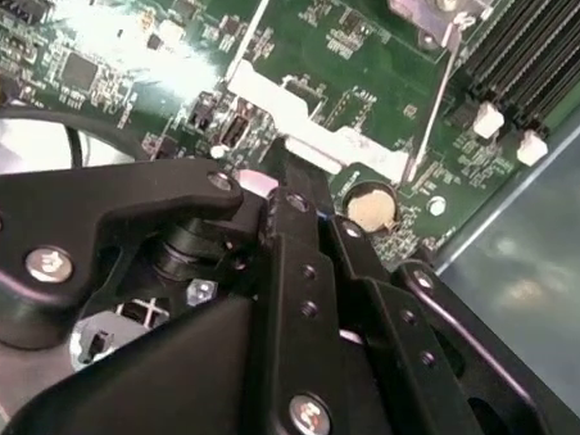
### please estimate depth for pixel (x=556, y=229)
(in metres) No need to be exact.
Somewhere near 0.21 m.

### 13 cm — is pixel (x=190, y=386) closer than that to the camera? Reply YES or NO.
YES

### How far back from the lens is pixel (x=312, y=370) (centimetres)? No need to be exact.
Around 7 cm.

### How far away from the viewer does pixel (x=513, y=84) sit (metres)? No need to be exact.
Estimated at 0.18 m.

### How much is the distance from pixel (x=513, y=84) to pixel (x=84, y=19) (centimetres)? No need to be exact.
They're about 15 cm apart.

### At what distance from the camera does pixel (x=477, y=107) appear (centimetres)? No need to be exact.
About 18 cm.

